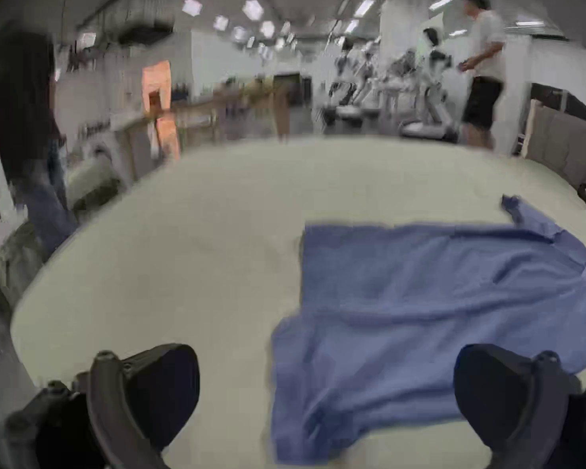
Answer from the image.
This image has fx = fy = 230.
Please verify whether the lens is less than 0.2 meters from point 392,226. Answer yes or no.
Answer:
no
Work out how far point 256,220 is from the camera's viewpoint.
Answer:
461 millimeters
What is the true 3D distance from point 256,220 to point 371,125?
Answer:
4171 millimeters
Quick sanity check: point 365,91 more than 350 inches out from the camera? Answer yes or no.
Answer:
no
